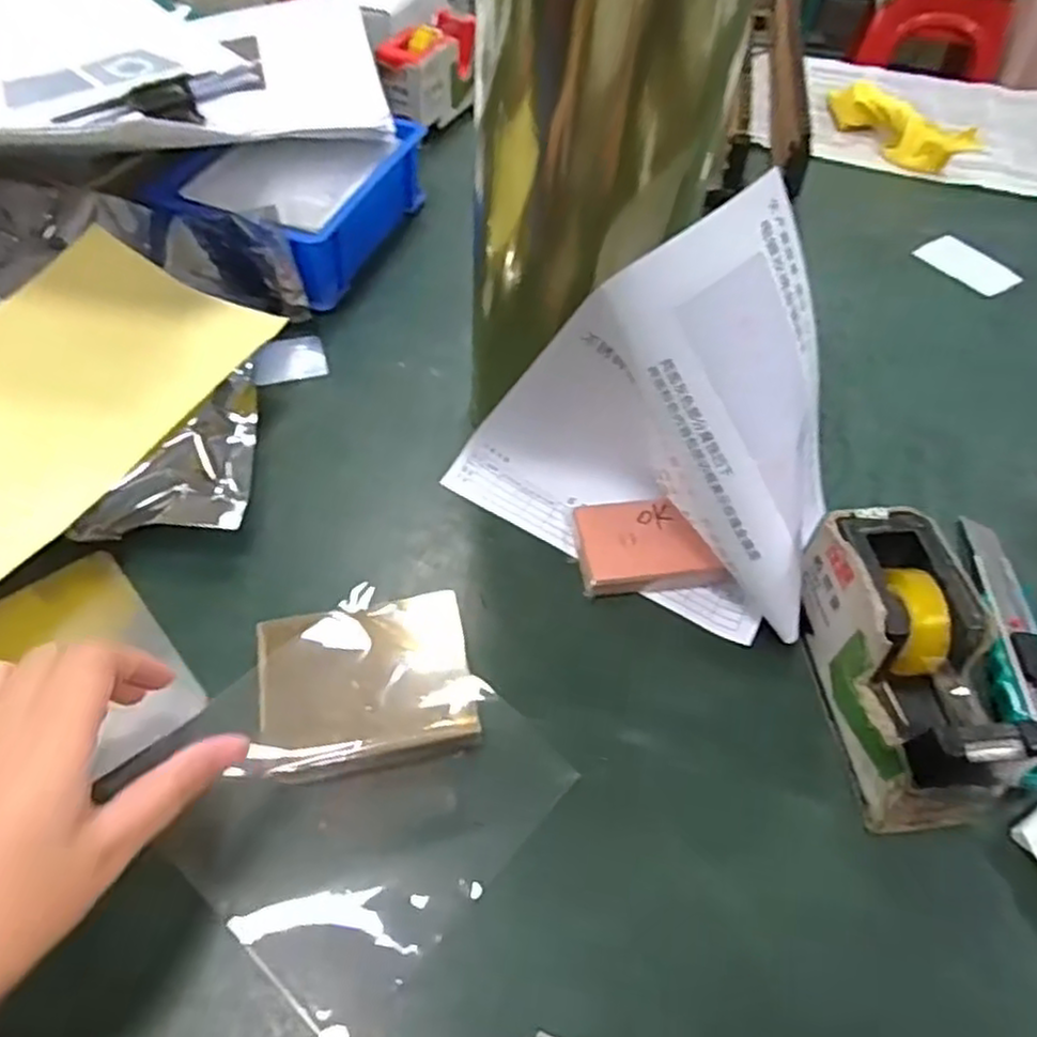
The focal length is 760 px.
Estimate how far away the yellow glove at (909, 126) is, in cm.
78.6
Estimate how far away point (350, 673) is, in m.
0.365
